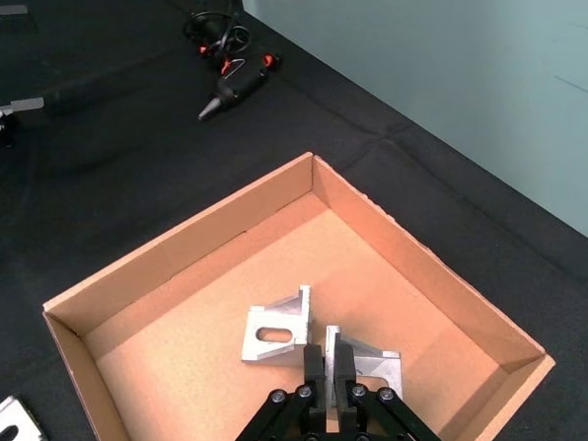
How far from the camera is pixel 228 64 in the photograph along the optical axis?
1.283 feet

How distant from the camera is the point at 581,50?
1.492ft

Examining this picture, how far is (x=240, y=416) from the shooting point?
0.726 ft

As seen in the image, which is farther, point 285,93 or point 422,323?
point 285,93

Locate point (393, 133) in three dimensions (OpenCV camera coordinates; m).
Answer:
(0.092, -0.080, 0.357)

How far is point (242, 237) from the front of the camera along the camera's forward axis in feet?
0.96

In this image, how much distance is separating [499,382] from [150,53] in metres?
0.46

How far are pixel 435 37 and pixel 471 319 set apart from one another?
1.706 ft

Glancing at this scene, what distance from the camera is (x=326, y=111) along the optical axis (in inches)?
14.89

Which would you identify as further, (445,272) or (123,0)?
(123,0)

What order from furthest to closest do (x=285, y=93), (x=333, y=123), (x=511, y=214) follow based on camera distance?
(x=285, y=93) → (x=333, y=123) → (x=511, y=214)

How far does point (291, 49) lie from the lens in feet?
1.45

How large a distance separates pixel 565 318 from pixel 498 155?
433mm

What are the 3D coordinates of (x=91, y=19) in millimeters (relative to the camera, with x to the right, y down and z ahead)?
(-258, -256, 490)

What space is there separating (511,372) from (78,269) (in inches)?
11.60

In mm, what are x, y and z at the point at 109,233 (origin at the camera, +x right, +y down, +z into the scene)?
(-142, 10, 298)

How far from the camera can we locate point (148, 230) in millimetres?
300

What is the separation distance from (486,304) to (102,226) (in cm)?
27.5

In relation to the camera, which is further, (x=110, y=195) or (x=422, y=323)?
(x=110, y=195)

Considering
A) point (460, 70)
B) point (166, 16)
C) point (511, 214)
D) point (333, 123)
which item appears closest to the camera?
point (511, 214)

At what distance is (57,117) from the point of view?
0.38 m

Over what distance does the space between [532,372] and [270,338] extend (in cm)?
14.6

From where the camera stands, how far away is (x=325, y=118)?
0.37 metres
